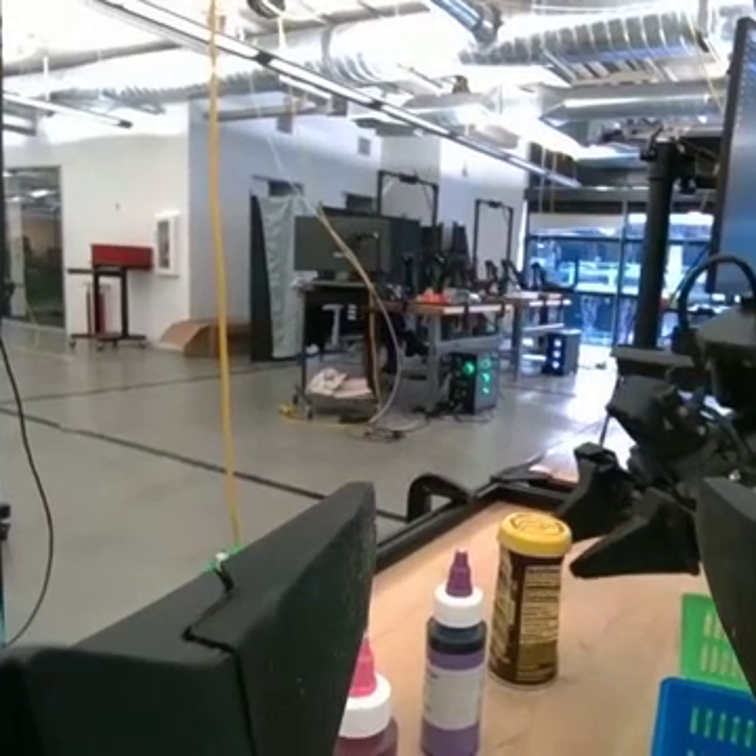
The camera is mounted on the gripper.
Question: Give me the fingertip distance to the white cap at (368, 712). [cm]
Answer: Approximately 21.5 centimeters.

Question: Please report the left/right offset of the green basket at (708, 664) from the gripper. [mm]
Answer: Right 128 millimeters.

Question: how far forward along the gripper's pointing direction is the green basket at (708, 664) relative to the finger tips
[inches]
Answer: Approximately 8.6 inches.

